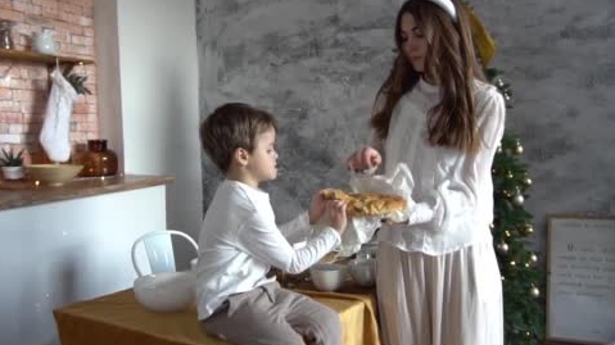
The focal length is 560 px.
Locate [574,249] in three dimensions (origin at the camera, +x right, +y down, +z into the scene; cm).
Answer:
(145, 42, 315)

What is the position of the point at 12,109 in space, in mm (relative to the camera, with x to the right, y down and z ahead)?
(-1633, -348, 3027)

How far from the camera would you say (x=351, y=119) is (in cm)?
373

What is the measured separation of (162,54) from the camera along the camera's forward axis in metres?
3.81

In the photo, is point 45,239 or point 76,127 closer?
point 45,239

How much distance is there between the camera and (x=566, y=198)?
3.19 meters

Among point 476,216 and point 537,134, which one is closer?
point 476,216

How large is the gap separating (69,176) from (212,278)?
1763 millimetres

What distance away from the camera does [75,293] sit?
2673 millimetres

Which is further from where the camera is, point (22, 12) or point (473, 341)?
point (22, 12)

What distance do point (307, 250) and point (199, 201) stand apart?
293 cm

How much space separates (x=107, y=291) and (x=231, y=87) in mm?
1807

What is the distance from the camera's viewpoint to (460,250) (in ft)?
5.18

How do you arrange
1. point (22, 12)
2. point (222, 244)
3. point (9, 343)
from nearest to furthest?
point (222, 244) → point (9, 343) → point (22, 12)

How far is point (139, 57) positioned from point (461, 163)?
2.61m

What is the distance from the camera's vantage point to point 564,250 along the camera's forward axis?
3.18m

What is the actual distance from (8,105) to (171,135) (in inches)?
45.3

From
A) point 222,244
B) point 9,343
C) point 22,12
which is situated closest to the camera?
point 222,244

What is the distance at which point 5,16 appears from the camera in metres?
2.97

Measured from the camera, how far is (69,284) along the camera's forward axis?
2646 mm

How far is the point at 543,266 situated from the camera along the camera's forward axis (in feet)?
10.6

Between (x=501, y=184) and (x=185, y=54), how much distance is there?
243cm

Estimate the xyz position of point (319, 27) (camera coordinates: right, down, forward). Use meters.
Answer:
(0.08, -0.97, 3.77)
